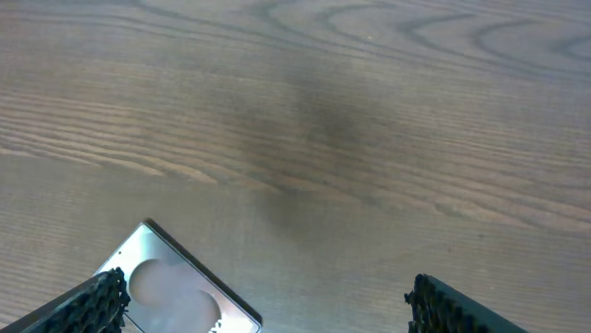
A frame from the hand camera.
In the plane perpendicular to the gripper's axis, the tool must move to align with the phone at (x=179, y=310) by 9.3 cm to the left and 17.8 cm down.
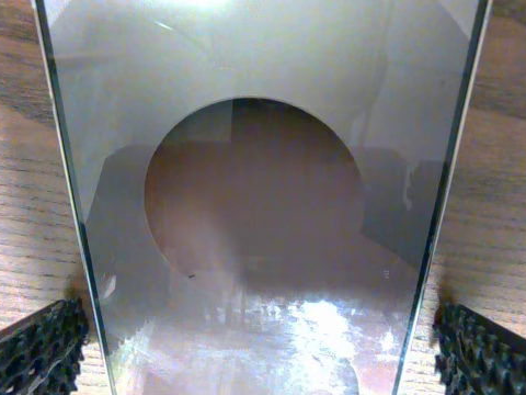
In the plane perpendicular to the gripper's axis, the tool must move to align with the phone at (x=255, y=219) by 0.2 cm to the left and 3.4 cm up.
